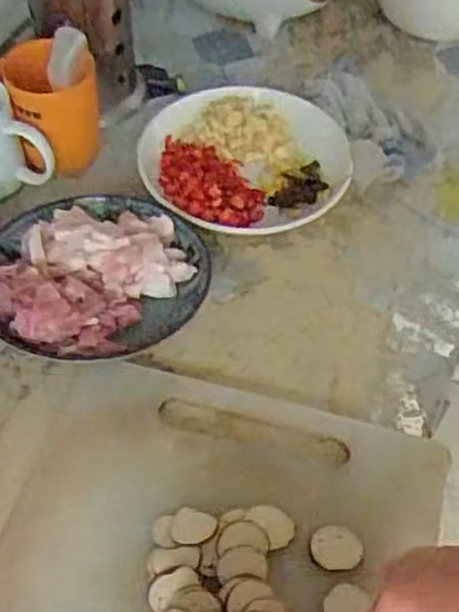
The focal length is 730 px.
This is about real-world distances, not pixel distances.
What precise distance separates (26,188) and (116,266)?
6.63 inches

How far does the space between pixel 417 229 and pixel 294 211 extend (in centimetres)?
12.5

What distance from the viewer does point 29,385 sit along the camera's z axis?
0.60 metres

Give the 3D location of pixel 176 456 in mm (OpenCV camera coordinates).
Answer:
(-41, 116, 551)

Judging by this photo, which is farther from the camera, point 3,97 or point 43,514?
point 3,97

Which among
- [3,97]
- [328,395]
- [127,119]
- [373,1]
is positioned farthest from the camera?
[373,1]

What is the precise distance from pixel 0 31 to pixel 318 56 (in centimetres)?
37.1

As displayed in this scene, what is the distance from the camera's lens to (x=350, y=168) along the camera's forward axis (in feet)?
2.42

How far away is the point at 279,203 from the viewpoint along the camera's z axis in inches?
28.70

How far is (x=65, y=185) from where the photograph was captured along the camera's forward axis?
763 millimetres

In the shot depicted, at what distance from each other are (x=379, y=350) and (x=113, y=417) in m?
0.24

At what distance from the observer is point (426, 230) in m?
0.74

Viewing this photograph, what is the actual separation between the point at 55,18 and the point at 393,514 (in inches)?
22.14

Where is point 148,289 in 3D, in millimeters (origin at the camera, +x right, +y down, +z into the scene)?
(-71, -12, 648)

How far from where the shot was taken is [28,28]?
0.80 meters

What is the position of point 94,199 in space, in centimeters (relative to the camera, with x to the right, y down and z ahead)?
(-12.7, -9.6, 70.4)

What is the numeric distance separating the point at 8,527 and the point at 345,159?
0.47 meters

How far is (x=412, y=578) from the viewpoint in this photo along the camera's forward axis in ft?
1.14

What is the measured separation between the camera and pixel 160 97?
85.4 cm

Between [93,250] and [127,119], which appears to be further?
[127,119]

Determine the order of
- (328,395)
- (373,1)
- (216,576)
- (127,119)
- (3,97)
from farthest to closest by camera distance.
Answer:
1. (373,1)
2. (127,119)
3. (3,97)
4. (328,395)
5. (216,576)

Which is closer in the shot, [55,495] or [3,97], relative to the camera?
[55,495]

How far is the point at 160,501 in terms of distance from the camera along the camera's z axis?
523 millimetres
